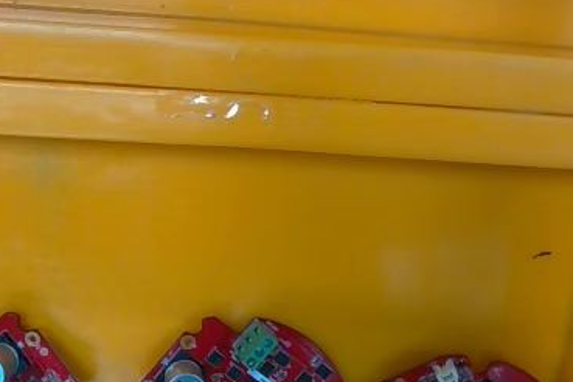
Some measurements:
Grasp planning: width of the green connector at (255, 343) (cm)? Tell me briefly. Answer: I'd estimate 1.7 centimetres.
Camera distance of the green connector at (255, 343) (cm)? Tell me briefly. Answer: Depth: 24.9 centimetres.
